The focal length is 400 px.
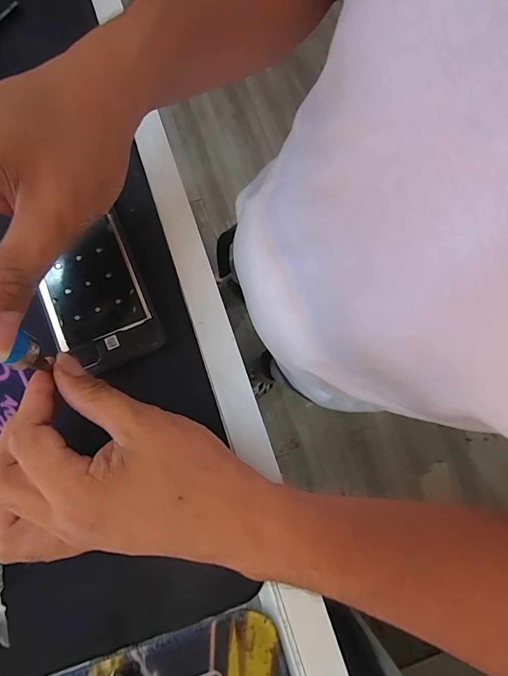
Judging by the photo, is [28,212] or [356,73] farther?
[356,73]

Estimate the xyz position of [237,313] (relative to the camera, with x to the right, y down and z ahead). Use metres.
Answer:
(-0.073, -0.099, 1.331)

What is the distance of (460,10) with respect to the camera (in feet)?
0.479

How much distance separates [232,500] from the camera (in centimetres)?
21.0

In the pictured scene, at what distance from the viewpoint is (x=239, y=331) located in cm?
133.5

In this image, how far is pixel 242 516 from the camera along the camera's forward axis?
0.212 metres

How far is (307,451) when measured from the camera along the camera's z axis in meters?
1.360

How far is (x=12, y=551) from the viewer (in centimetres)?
20.4

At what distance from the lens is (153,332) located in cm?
27.2

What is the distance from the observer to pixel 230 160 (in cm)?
126.1

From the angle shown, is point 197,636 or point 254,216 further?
point 254,216

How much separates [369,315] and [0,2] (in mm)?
379

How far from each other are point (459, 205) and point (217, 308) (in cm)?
16.5

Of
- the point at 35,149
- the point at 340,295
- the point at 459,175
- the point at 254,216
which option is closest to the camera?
the point at 35,149

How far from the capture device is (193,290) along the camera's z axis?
0.946ft

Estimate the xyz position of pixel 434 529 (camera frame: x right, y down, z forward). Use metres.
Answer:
(0.101, 0.108, 0.268)

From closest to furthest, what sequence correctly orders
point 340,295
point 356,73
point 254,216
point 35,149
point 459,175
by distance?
point 35,149 → point 459,175 → point 356,73 → point 340,295 → point 254,216

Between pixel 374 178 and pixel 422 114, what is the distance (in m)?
0.036

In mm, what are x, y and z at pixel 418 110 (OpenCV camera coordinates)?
(66, -97, 168)

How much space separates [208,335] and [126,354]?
60 millimetres

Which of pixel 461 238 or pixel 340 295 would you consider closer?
pixel 461 238

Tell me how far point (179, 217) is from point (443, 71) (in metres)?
0.182

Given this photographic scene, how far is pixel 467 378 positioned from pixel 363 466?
127.4 centimetres
